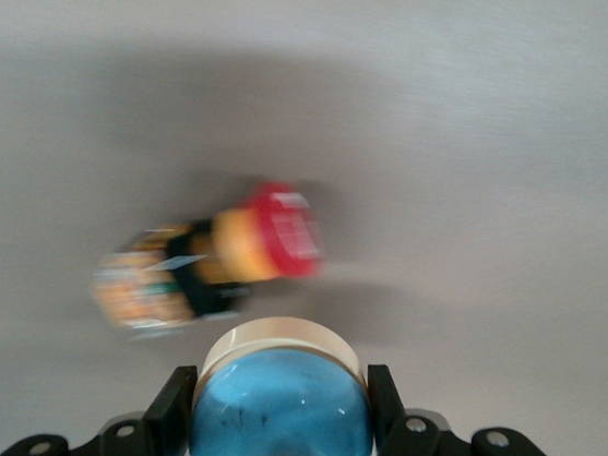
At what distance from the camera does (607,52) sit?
15.2 cm

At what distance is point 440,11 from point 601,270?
129 mm

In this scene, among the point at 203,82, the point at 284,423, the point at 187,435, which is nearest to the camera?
the point at 284,423

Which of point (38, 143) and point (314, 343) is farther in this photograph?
point (38, 143)

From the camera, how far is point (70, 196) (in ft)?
0.582

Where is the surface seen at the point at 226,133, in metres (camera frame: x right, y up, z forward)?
(-0.031, 0.037, 0.167)

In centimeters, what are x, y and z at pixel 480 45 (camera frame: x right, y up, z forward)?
(6.5, 6.7, 15.3)

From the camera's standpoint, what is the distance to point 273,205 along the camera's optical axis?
5.93 inches

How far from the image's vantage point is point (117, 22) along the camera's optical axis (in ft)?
0.509

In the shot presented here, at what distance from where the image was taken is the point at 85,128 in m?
0.168

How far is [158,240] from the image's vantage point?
0.528 feet

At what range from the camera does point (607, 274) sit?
0.181 metres

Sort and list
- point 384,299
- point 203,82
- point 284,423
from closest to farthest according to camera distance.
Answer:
point 284,423, point 203,82, point 384,299

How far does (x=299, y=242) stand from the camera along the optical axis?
0.499 ft

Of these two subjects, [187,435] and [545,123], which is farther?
[545,123]

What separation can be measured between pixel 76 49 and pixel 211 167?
6.5cm

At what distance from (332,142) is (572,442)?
0.196m

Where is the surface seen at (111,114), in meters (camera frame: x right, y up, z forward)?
(-0.075, 0.045, 0.166)

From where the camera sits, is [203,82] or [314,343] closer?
[314,343]

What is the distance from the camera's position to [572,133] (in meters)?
0.162

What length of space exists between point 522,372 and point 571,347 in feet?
0.082

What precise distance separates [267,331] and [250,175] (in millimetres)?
65

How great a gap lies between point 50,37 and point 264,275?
0.392 ft
